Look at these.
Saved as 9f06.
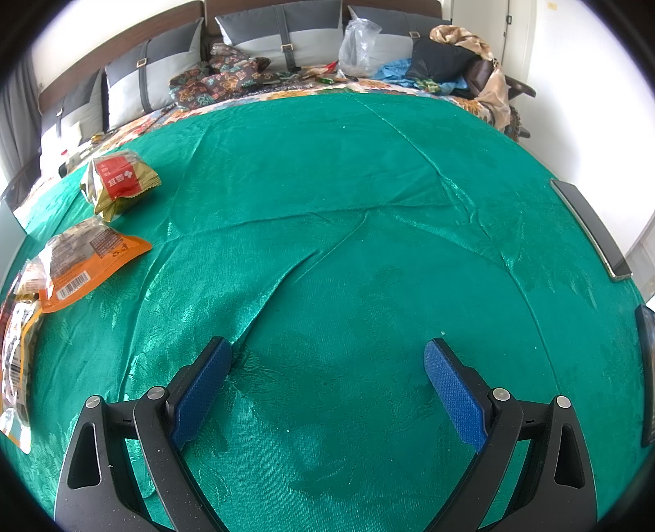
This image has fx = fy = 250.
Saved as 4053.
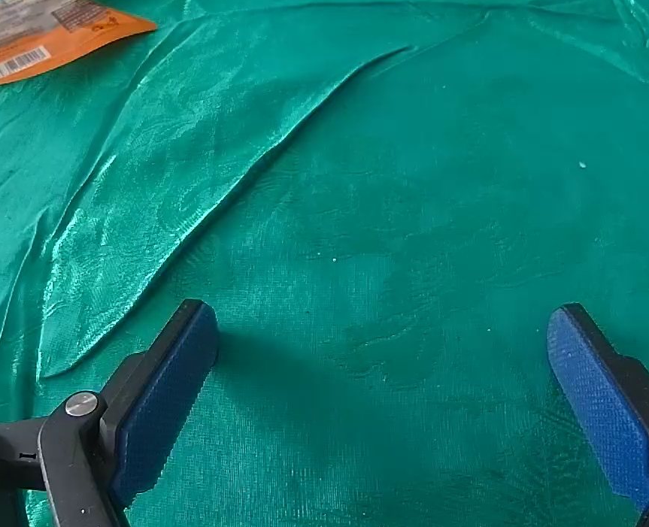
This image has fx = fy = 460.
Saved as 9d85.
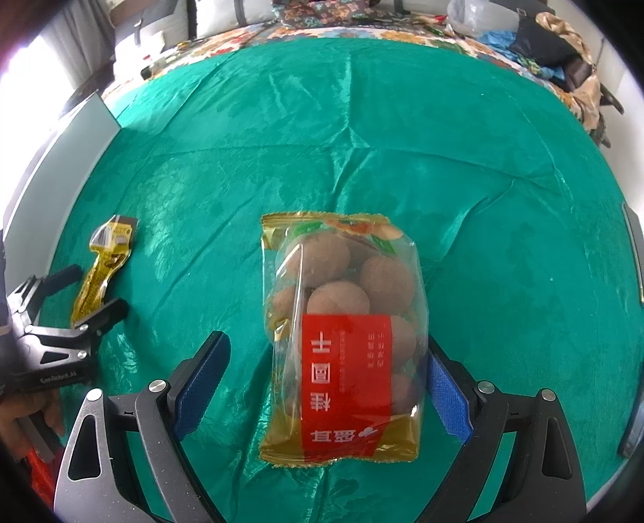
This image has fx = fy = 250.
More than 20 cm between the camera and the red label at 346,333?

no

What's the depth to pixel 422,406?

around 9.1 cm

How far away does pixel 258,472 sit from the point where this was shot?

around 11.2 cm

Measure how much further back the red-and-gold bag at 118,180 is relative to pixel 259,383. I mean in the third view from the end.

around 5.9 cm

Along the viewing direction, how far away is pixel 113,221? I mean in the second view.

around 15.0 cm

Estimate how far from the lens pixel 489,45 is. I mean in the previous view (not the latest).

around 17.5 cm

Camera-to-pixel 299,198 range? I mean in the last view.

around 17.9 cm

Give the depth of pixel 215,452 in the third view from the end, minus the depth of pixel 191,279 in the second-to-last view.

-5.0 cm

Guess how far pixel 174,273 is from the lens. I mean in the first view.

around 14.9 cm

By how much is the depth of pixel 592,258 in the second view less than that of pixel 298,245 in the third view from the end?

3.4 cm

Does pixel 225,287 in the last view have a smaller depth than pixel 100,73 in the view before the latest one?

yes

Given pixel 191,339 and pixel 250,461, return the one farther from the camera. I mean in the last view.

pixel 191,339

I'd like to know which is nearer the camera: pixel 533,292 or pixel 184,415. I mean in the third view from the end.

pixel 184,415

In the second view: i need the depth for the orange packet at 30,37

around 18.3 cm

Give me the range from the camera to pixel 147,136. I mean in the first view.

around 35.0 cm

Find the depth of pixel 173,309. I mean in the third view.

around 15.7 cm

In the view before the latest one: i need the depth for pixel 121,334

around 13.0 cm

